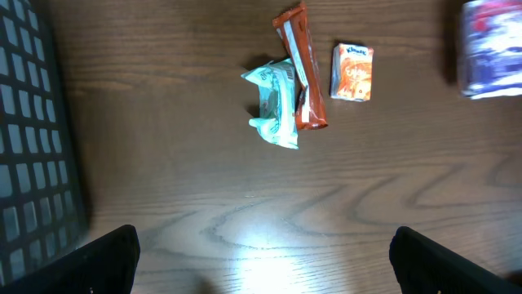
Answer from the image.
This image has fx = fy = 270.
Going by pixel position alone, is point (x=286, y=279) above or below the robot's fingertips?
below
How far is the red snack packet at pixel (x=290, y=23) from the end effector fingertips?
around 34.0 cm
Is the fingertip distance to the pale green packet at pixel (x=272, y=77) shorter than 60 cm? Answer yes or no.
yes
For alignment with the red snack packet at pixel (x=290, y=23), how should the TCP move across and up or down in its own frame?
right: 3.7 cm / up: 6.6 cm
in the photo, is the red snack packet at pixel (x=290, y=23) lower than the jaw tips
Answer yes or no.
no
